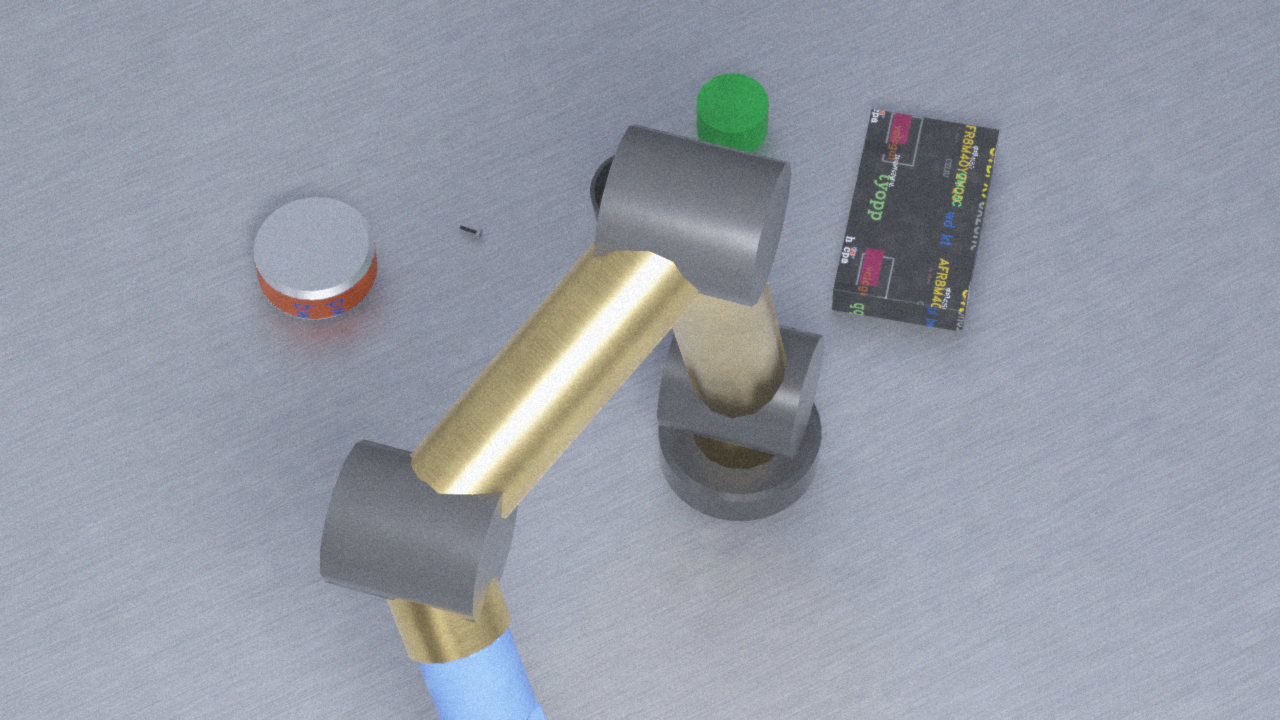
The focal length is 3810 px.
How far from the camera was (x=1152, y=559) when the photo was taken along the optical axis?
2570mm

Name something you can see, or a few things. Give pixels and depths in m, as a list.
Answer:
- can (315, 258): 2.659 m
- cylinder (732, 112): 2.724 m

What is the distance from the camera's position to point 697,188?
2.118 m

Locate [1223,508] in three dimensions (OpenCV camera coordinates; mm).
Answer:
(397, 101, 2589)

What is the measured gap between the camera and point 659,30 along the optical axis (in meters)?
2.799

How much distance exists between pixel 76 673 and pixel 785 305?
556 mm

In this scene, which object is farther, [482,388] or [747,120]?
[747,120]

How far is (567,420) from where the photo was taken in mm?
2149

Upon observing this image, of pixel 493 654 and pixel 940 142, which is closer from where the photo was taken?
pixel 493 654

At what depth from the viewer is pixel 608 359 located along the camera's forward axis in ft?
7.025

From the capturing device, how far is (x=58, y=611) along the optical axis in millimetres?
2558

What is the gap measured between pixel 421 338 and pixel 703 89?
0.276 m

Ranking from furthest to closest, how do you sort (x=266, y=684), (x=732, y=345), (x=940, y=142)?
(x=940, y=142) > (x=266, y=684) > (x=732, y=345)

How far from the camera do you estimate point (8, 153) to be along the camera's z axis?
108.24 inches

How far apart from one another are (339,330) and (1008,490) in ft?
1.576

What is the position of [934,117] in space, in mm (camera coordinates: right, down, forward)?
(213, -176, 2757)

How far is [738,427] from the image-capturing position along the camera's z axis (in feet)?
8.209

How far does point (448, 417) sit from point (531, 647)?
0.410 m
